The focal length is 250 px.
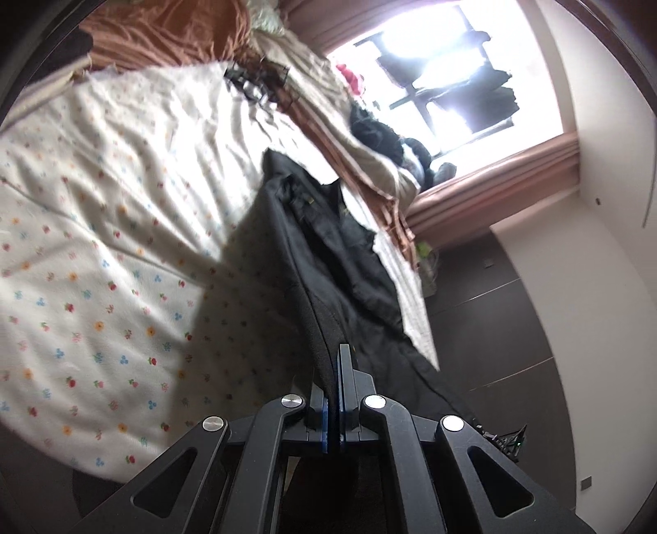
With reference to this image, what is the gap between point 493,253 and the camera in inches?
73.18

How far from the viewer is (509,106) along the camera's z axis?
1.305m

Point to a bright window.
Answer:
(444, 70)

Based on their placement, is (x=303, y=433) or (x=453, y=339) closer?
(x=303, y=433)

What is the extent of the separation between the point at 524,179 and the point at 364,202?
1600 millimetres

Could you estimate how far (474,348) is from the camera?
1.621 metres

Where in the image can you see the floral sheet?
[103, 247]

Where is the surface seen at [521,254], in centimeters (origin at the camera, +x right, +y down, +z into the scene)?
(162.7, -25.9, 168.2)

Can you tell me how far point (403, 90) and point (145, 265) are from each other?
2698 millimetres

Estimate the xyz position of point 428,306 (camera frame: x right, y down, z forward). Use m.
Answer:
(0.836, 0.179, 2.034)

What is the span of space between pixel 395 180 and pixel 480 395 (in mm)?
1519

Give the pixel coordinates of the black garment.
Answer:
(329, 255)

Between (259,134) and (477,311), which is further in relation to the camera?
(477,311)

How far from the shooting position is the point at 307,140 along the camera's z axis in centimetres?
74.2

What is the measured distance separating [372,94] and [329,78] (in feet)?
2.747

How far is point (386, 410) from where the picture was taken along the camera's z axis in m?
0.070

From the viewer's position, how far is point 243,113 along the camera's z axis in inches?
18.10

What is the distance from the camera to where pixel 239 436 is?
6.2cm

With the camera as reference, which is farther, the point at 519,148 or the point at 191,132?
the point at 519,148

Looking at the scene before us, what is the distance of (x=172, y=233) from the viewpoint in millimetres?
220
